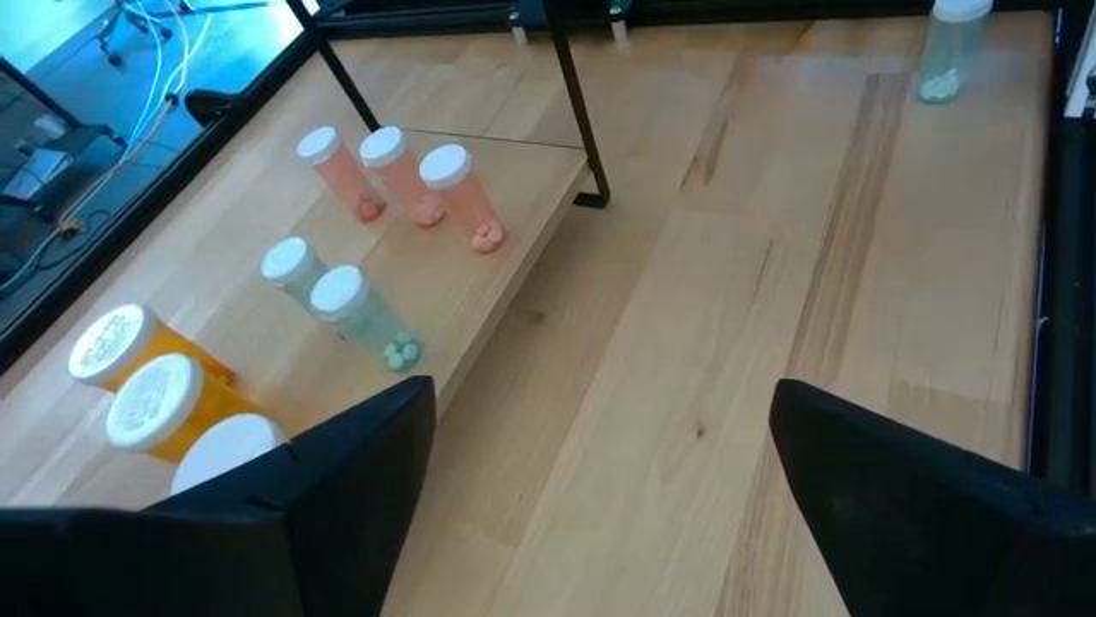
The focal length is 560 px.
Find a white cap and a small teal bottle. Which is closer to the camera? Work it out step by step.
White cap: at (242, 437), depth ≈ 21.1 cm
Small teal bottle: at (953, 43), depth ≈ 31.5 cm
Compare the depths: 21.1 < 31.5
Answer: white cap
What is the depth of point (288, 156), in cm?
55.6
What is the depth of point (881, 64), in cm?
38.2
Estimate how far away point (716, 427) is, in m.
0.27
